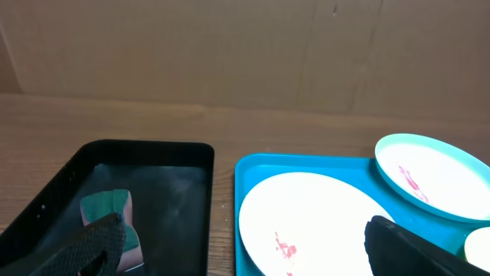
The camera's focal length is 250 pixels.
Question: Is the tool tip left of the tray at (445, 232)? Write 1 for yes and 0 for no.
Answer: 1

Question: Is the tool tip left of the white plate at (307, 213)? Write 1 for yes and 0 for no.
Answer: 1

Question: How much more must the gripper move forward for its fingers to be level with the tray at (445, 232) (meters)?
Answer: 0.159 m

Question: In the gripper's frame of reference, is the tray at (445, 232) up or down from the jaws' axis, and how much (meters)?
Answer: 0.174 m down

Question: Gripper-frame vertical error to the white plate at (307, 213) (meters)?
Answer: 0.155 m down

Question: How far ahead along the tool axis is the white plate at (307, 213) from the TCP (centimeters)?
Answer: 17.4 cm

